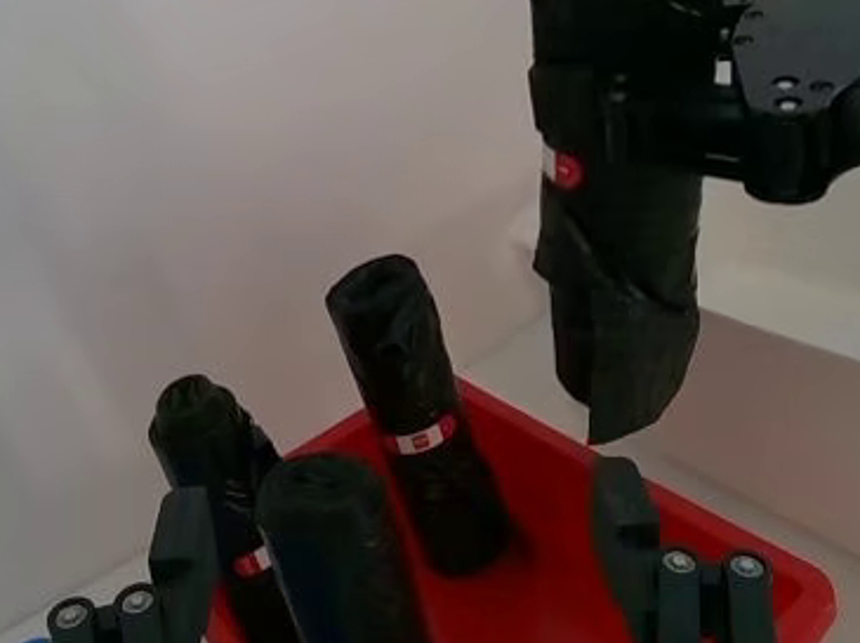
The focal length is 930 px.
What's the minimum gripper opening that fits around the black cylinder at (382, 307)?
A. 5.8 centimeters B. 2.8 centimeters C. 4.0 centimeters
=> C. 4.0 centimeters
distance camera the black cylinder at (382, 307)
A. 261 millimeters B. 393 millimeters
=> B. 393 millimeters
